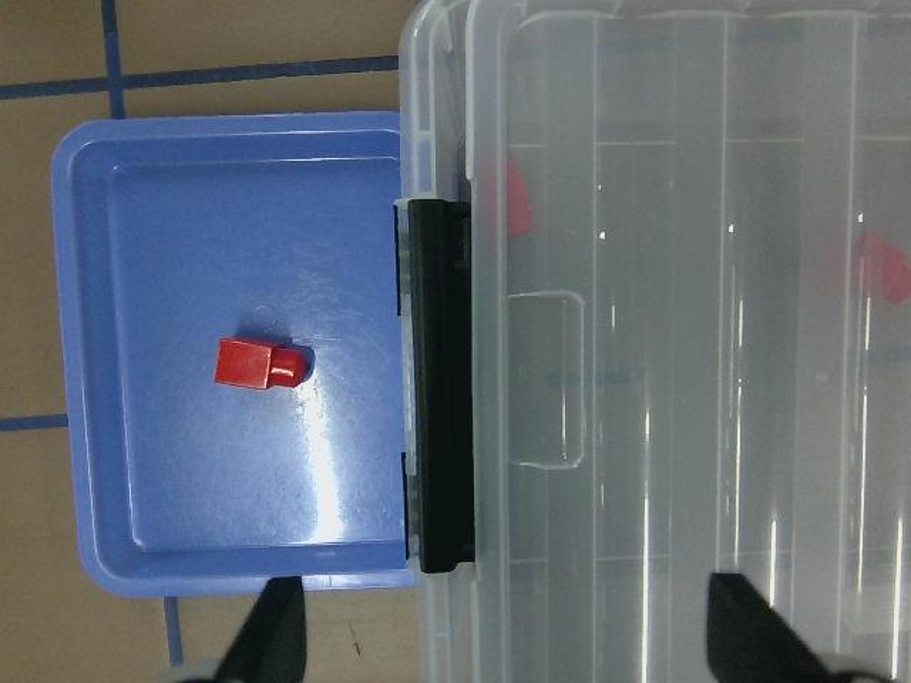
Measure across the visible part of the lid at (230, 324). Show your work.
Physical size: about 33.2 cm
Edges: (224, 117), (239, 589)
Size in the image = sqrt((239 - 224)^2 + (589 - 117)^2) = 472 px
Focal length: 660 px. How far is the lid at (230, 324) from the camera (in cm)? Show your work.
Distance from the camera = focal length * physical size / size in the image = 660 * 33.2 / 472 = 46.4 cm
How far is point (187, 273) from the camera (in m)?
0.48
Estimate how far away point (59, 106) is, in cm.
47.2
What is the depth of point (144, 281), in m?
0.48
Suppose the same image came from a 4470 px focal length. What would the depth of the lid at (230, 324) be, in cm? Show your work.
Distance from the camera = focal length * physical size / size in the image = 4470 * 33.2 / 472 = 314.4 cm
